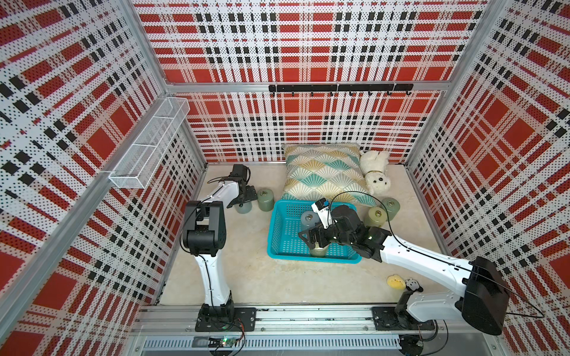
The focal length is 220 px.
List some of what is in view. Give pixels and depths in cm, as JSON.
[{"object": "aluminium base rail", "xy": [269, 317], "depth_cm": 76.8}, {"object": "yellow plush toy", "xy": [395, 280], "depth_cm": 81.1}, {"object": "white plush bear", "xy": [374, 165], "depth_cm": 110.3}]
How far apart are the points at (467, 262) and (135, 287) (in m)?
0.987
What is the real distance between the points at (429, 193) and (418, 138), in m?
0.294
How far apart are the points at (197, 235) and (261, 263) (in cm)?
39.0
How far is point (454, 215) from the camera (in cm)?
93.6
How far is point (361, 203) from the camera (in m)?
0.964
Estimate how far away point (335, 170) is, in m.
0.981
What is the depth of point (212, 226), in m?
0.550
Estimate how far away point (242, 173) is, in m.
0.859
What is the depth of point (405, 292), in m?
0.694
